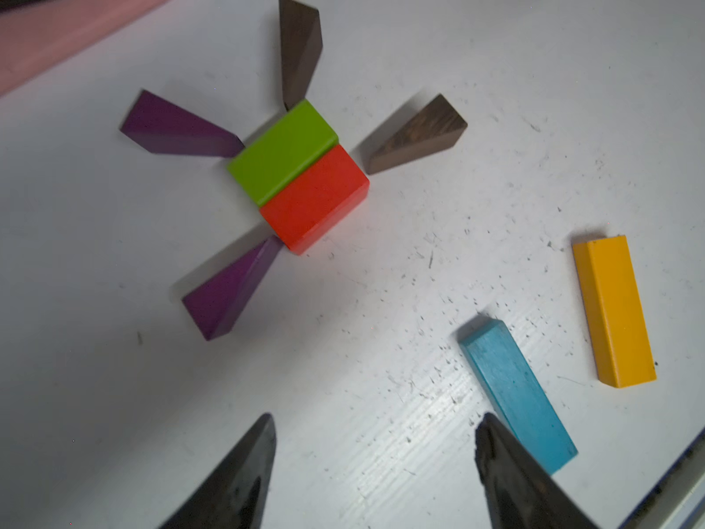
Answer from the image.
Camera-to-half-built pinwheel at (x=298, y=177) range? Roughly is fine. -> 17 centimetres
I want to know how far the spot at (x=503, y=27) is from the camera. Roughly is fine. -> 21 centimetres
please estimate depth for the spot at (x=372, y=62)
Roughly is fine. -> 21 centimetres
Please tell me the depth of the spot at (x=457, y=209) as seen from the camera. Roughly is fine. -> 20 centimetres
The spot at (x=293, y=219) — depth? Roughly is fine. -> 17 centimetres
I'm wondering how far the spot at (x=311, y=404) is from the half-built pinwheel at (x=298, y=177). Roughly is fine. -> 13 centimetres
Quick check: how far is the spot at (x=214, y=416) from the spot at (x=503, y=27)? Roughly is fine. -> 32 centimetres
